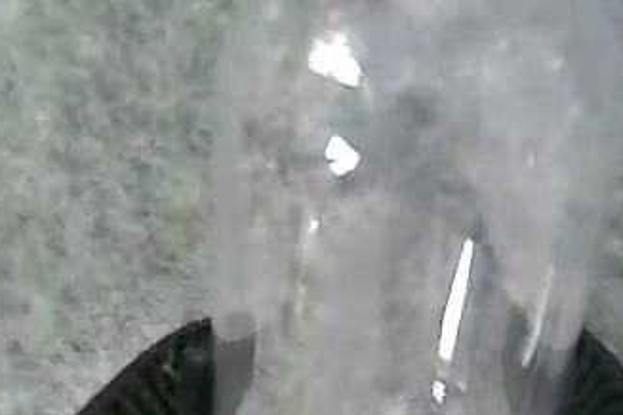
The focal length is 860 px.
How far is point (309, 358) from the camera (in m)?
0.119
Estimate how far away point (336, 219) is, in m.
0.110
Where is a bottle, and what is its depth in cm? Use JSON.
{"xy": [422, 92], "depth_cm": 10.0}
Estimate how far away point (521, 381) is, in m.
0.116
